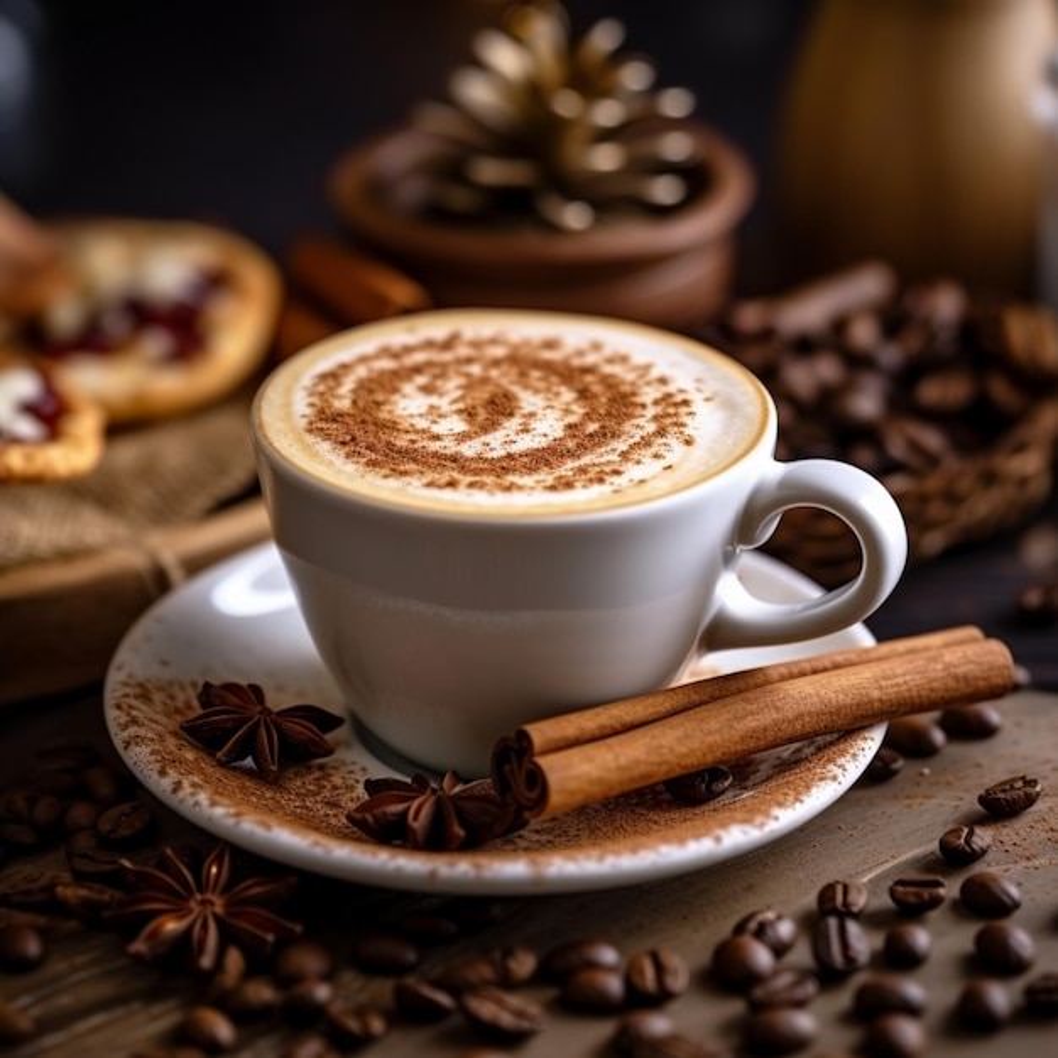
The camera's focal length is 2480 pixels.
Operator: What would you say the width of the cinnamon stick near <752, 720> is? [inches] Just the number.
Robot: 0.5
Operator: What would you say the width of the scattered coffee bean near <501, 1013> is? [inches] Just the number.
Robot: 0.3
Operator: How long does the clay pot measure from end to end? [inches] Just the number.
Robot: 4.1
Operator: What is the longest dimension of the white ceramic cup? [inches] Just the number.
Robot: 4.3
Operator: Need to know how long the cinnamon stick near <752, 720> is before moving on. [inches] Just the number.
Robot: 3.7
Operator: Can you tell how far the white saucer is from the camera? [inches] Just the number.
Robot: 17.7
